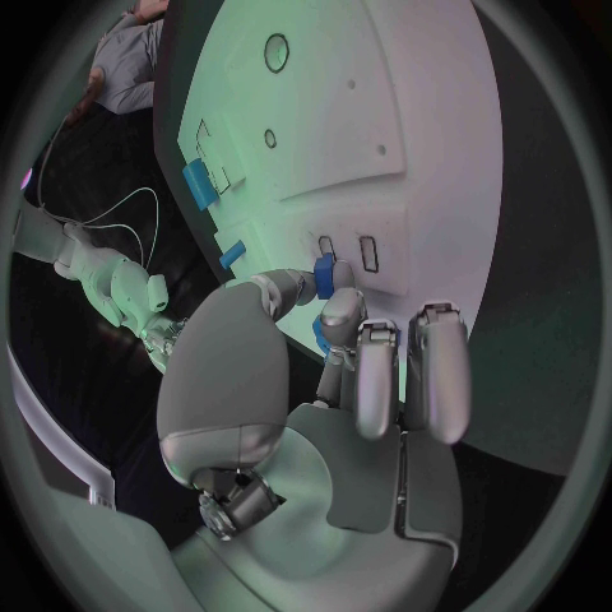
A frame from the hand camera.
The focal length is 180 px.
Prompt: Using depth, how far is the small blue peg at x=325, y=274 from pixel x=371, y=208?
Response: Measured point to point, the small blue peg at x=325, y=274 and pixel x=371, y=208 are 2.1in apart.

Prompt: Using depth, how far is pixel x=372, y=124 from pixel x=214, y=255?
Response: Measured point to point, pixel x=372, y=124 and pixel x=214, y=255 are 17.5in apart.

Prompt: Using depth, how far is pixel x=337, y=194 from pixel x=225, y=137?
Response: Measured point to point, pixel x=337, y=194 and pixel x=225, y=137 are 5.2in apart.

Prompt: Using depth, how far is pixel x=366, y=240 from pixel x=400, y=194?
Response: Measured point to point, pixel x=366, y=240 and pixel x=400, y=194 are 1.4in apart.

